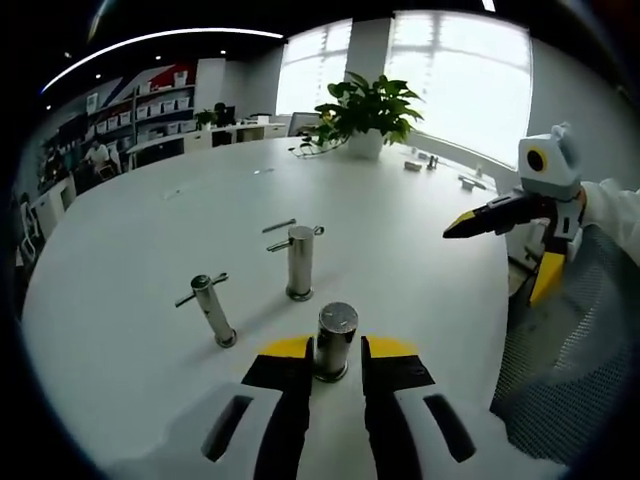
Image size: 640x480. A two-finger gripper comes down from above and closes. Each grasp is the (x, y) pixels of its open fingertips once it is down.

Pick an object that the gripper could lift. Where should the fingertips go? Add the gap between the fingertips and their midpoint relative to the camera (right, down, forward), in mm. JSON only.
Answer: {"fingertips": [[262, 276], [331, 255]], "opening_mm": 64, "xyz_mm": [-28, 18, 170]}

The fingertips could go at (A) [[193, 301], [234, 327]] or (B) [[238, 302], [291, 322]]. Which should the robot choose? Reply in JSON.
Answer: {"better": "A", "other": "finger_hits_object"}

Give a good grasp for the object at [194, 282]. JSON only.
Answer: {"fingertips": [[175, 317], [254, 305]]}

